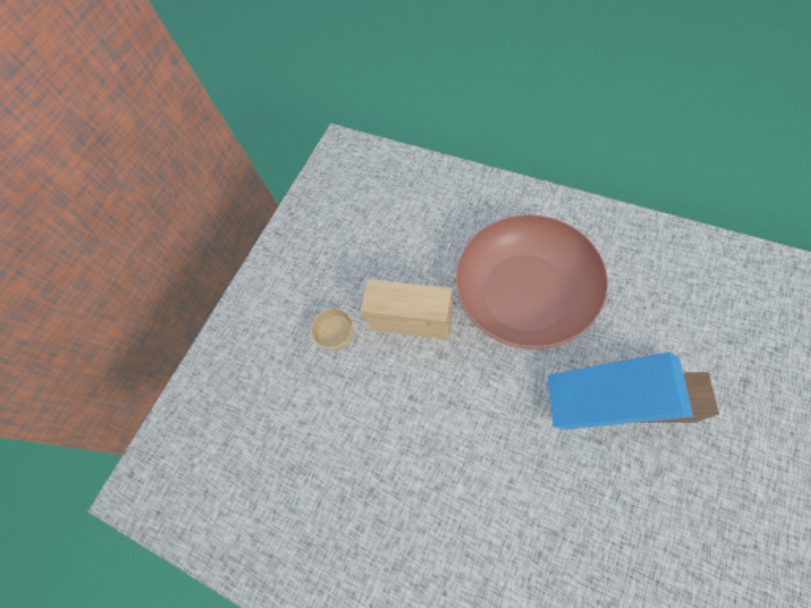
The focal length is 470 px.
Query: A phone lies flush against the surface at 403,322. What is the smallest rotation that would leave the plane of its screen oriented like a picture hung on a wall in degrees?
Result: 2 deg.
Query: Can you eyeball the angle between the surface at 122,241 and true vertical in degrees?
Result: 0 deg.
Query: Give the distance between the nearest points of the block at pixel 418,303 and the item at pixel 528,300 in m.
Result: 0.007 m.
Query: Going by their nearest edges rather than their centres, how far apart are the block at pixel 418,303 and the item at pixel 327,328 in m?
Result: 0.018 m.
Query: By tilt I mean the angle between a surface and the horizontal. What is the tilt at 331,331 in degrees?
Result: 0 deg.
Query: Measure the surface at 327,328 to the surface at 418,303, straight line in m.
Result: 0.132 m.
